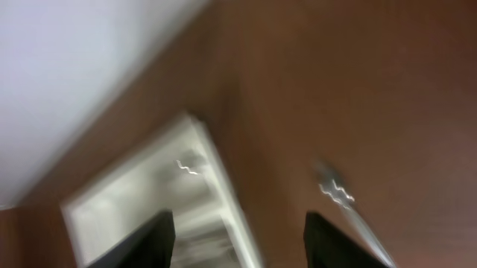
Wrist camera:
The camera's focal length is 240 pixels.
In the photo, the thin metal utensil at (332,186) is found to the right of the gripper.
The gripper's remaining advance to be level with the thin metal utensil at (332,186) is 15.4 centimetres.
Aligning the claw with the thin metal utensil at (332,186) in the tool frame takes 10.8 centimetres to the right and 9.9 centimetres down.
